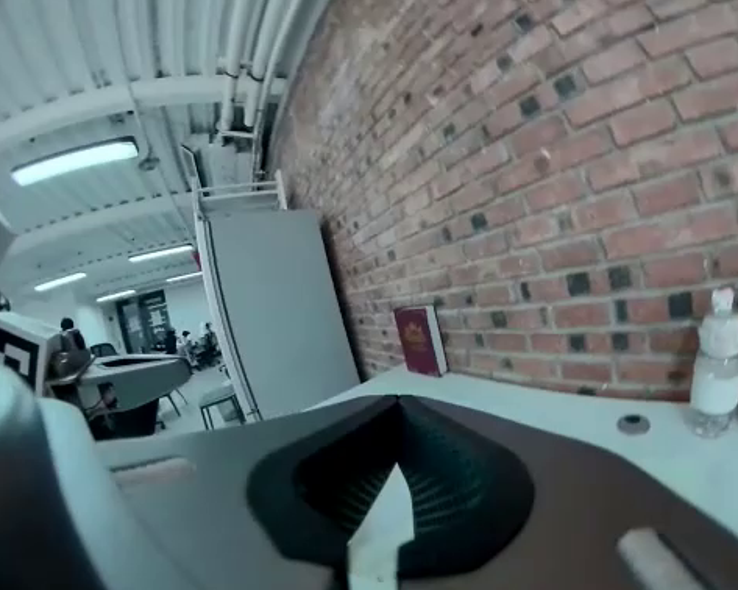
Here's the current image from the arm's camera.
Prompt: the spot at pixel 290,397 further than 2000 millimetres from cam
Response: No

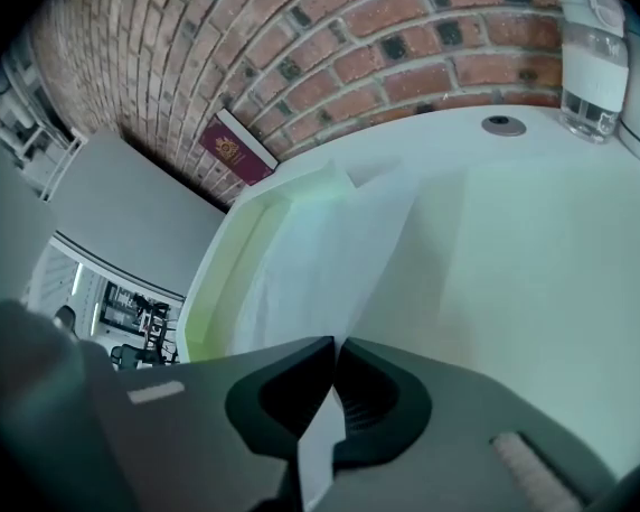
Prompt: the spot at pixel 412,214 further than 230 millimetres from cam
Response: No

